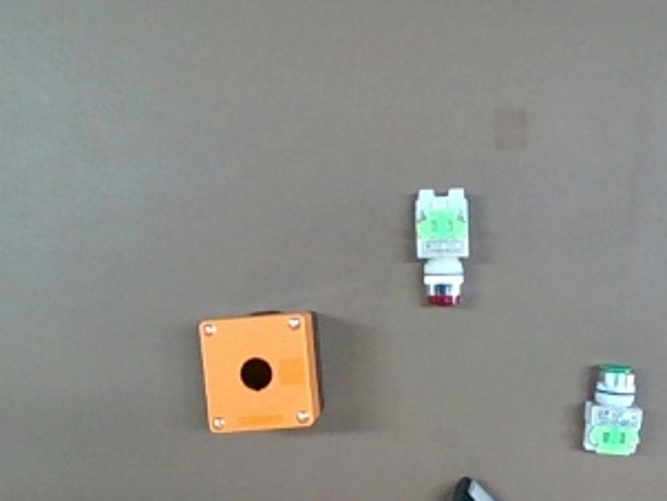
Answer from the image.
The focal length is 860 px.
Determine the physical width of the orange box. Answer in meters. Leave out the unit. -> 0.076
